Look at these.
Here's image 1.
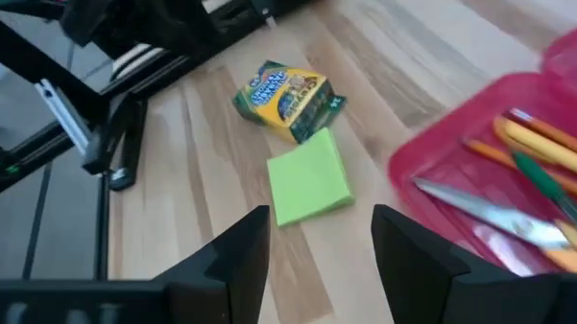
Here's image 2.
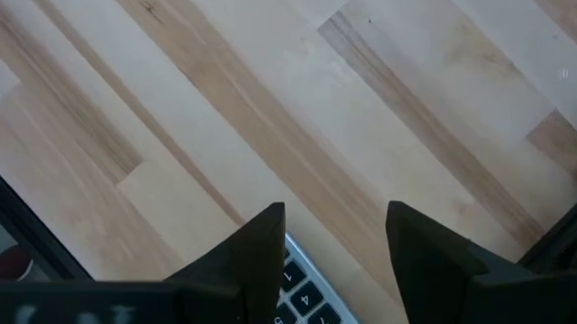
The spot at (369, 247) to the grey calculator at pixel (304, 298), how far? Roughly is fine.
56 mm.
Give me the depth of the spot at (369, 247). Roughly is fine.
223 mm.
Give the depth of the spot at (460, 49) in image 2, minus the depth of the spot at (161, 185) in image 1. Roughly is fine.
-175 mm.
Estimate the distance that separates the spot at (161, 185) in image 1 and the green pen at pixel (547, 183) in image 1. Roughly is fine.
393 mm.
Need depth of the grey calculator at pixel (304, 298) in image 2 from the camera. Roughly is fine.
204 mm.
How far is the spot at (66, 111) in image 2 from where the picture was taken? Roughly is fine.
232 mm.
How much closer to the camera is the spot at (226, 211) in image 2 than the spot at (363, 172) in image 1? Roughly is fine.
69 mm.
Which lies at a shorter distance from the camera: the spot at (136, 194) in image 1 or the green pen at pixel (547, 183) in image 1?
The green pen at pixel (547, 183) in image 1.
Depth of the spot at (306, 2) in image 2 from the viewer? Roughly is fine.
230 mm.
